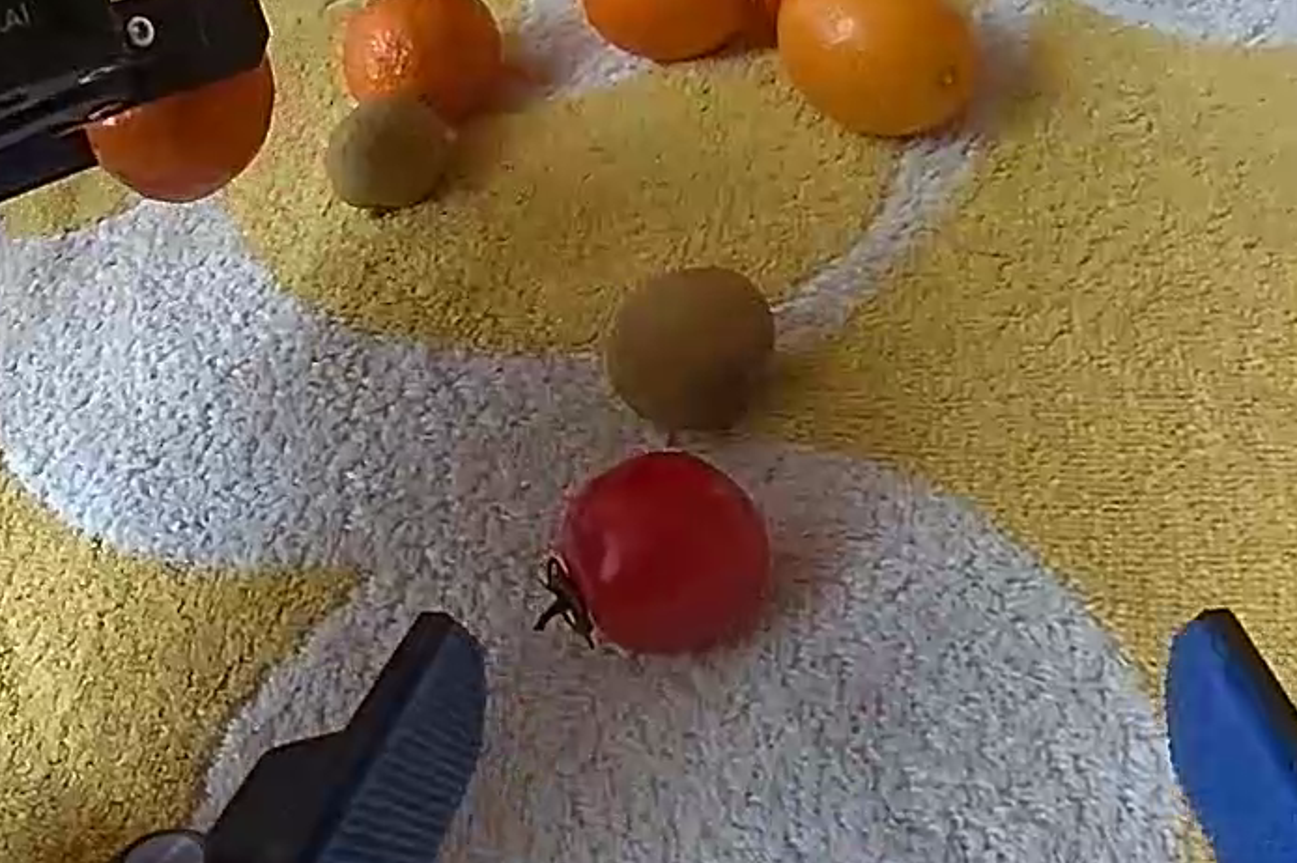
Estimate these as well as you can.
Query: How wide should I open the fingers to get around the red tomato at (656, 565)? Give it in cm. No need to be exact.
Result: 3 cm.
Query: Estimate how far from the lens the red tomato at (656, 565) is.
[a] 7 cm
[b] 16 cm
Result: [b] 16 cm
